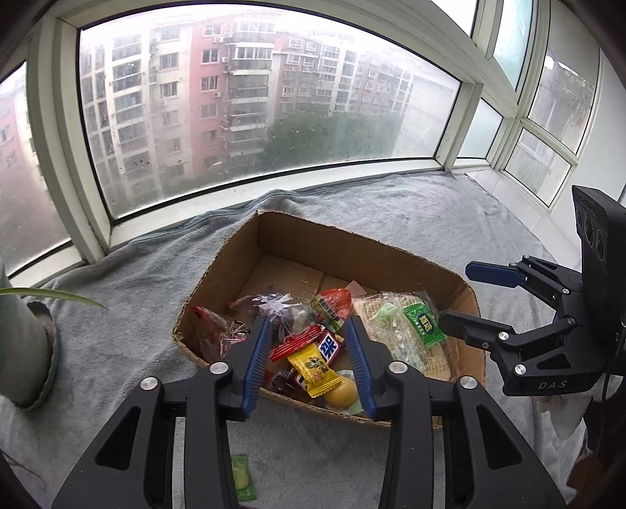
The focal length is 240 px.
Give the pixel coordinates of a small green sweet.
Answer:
[241,476]

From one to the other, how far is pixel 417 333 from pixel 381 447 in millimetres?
111

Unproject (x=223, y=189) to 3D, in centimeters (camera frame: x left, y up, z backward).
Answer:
(12.9, 10.9, -34.2)

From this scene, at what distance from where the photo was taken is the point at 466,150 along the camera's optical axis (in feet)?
2.47

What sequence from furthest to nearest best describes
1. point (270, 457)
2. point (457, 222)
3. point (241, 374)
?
point (457, 222) > point (270, 457) > point (241, 374)

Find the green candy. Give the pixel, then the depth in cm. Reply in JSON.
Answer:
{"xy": [425, 325], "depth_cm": 19.3}

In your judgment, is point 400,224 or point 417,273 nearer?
point 417,273

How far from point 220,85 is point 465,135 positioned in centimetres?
68.0

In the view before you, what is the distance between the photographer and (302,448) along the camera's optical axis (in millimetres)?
155

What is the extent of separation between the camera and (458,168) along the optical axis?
0.70m

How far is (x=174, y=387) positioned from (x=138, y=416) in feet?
0.06

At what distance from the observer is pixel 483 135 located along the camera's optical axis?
761 millimetres

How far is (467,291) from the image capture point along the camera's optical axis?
0.22 m

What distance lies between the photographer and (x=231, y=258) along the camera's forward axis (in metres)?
0.22

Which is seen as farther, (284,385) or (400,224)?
(400,224)

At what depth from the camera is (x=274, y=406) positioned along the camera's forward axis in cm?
17.7

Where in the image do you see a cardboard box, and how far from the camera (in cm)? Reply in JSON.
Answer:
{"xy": [407, 262], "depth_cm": 24.5}

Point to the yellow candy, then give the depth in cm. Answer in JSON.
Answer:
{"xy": [313, 368], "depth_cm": 17.5}

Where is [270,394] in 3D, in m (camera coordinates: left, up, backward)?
(0.023, -0.083, -0.132)

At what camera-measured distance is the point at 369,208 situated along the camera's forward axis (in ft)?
1.31

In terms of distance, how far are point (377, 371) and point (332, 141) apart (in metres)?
0.42
